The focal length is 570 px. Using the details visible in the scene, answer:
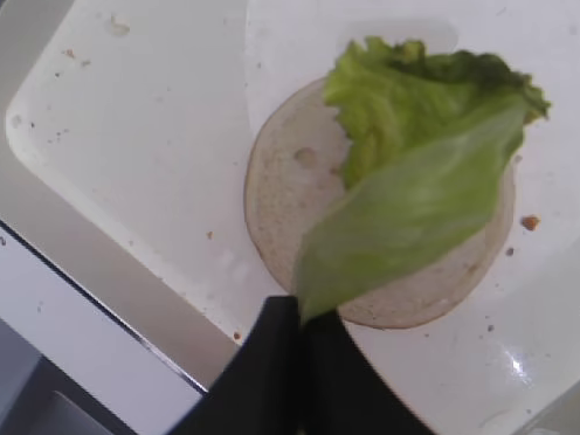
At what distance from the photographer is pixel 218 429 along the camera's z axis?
74mm

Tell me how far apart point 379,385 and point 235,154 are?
0.470 feet

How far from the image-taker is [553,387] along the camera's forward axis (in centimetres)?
22.0

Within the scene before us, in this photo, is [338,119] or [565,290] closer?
[338,119]

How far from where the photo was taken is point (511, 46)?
0.19 metres

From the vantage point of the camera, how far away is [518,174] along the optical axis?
0.20 m

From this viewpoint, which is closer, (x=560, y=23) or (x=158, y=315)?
(x=560, y=23)

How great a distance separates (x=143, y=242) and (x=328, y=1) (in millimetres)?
119

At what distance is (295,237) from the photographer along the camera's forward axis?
0.21 metres

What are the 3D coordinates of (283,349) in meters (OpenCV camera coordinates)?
(-0.001, 0.021, 0.095)

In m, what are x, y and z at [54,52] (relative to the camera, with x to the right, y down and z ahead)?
(-0.090, -0.063, 0.219)

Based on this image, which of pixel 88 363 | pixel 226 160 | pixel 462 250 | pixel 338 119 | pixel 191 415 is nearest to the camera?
pixel 191 415

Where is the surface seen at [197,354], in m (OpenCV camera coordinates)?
(-0.036, 0.053, 0.227)

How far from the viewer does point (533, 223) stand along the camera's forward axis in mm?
203

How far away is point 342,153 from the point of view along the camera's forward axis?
195mm

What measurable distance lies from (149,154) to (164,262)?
0.04m

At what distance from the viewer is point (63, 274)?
217mm

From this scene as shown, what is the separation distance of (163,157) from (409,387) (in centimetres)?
13.3

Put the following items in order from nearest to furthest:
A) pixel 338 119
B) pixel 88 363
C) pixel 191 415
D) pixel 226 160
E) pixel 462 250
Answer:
pixel 191 415, pixel 338 119, pixel 462 250, pixel 226 160, pixel 88 363

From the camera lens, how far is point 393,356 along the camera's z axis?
8.98 inches

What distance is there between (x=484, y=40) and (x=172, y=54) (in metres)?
0.11

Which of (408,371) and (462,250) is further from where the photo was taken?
(408,371)

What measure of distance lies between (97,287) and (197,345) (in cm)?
4.4
